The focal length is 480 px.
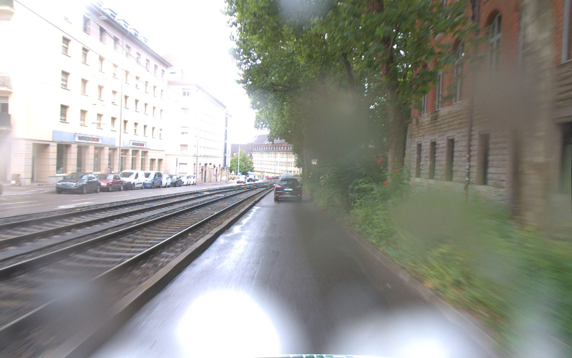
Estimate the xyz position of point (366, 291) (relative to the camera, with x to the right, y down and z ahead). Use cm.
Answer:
(105, 152, 666)

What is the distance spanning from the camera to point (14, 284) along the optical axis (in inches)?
276

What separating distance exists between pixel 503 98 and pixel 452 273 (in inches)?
486

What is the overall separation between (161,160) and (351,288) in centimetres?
6936

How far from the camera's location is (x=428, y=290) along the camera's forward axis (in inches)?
250

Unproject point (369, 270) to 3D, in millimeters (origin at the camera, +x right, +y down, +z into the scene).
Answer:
(1345, 1526, 8194)

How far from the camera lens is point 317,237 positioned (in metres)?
12.6

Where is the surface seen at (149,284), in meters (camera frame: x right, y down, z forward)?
(-1.88, 1.37, 6.38)

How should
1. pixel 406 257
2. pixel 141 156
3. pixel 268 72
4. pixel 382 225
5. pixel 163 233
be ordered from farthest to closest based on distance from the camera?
pixel 141 156, pixel 268 72, pixel 163 233, pixel 382 225, pixel 406 257

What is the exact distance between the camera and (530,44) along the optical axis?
611 centimetres

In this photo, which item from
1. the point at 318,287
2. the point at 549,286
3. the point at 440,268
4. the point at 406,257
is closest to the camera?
the point at 549,286

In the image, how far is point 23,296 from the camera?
21.7 ft

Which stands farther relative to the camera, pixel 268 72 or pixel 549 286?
pixel 268 72

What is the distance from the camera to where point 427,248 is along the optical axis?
22.1 ft

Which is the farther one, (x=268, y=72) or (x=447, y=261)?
(x=268, y=72)

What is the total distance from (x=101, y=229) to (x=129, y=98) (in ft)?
155

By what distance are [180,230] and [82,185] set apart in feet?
72.3

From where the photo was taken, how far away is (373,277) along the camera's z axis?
7522mm

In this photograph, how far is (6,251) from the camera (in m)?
9.85

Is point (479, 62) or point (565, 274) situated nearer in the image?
point (565, 274)

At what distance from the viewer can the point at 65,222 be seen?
15.6 m

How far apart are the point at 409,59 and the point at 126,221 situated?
32.0 ft

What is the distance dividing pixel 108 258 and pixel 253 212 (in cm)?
1150
